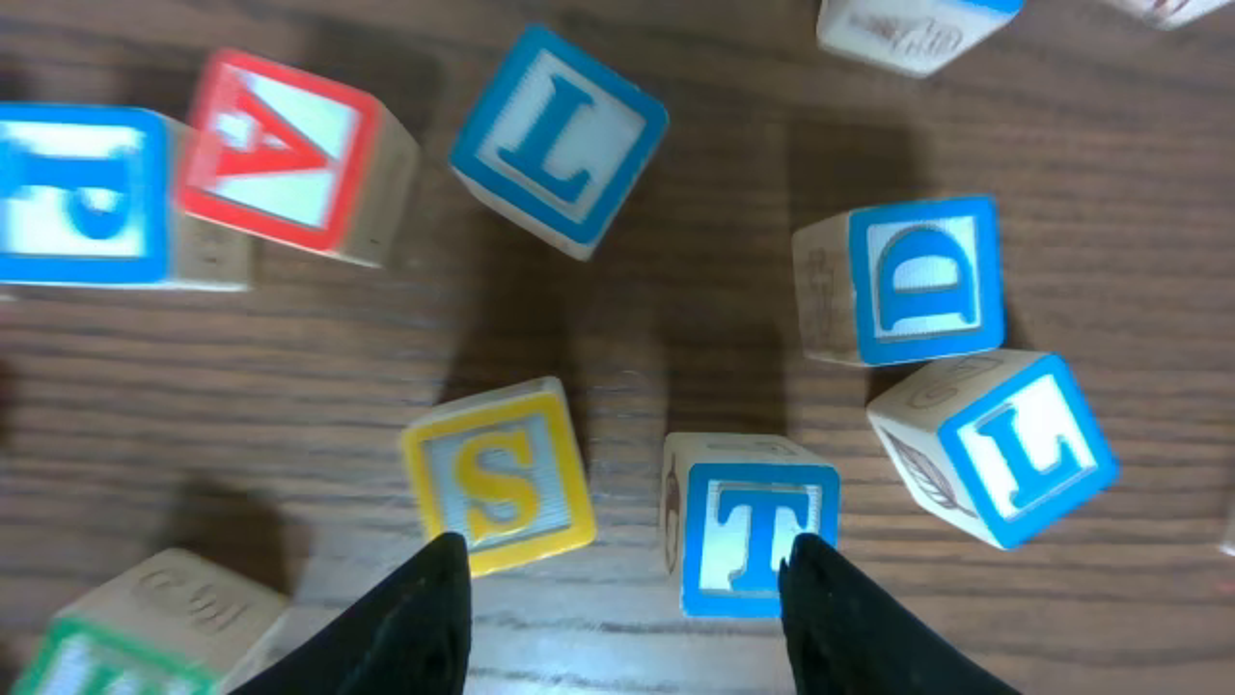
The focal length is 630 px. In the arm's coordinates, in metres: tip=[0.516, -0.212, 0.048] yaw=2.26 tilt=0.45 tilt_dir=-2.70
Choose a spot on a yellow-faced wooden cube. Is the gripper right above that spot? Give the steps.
Yellow-faced wooden cube: at (491, 446)
Where the gripper would land: (601, 525)
Error right in the picture ~ -0.020 m
Error up in the picture ~ 0.015 m
Picture right, in the arm's axes = (cos(yaw), sin(yaw)) = (cos(2.26), sin(2.26)) = (-0.636, 0.772)
Picture up, in the arm's axes = (-sin(yaw), cos(yaw)) = (-0.772, -0.636)
Move = error right * picture right + error up * picture up = -0.020 * (-0.636, 0.772) + 0.015 * (-0.772, -0.636) = (0.001, -0.025) m
Goal = tip + move = (0.516, -0.212) + (0.001, -0.025) = (0.517, -0.237) m
Distance to move = sqrt(0.001**2 + (-0.025)**2) = 0.025 m
Lined up (within 0.02 m)? 0.025 >= 0.02, so no
